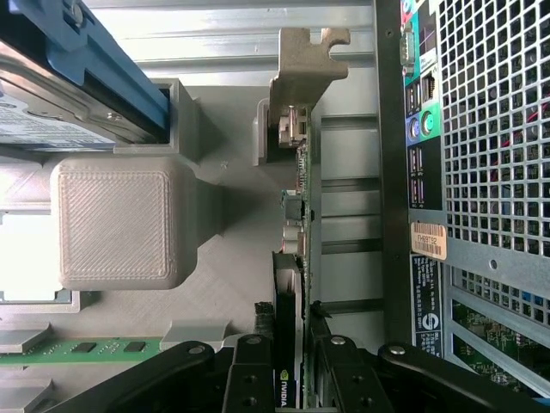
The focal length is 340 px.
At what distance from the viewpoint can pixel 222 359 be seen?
101mm

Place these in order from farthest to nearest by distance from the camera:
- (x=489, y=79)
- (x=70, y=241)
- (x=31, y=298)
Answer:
(x=31, y=298), (x=489, y=79), (x=70, y=241)

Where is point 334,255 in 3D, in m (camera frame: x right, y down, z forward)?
(0.039, 0.029, 0.219)

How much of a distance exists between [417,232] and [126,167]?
0.549 feet

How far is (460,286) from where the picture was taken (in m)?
0.190

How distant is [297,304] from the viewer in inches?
5.26

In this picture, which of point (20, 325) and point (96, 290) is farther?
point (20, 325)

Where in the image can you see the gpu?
(308, 207)

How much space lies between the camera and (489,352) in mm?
162

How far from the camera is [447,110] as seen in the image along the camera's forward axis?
15.9cm

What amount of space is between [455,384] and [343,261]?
0.137m

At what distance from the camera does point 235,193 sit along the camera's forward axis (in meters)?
0.212

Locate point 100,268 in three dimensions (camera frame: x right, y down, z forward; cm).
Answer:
(-3.7, 1.2, 7.1)

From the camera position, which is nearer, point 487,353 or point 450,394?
point 450,394

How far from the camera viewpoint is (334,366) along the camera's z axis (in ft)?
0.293

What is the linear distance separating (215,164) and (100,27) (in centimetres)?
11.6

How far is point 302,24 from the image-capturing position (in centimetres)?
21.5

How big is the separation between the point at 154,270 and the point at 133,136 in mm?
107
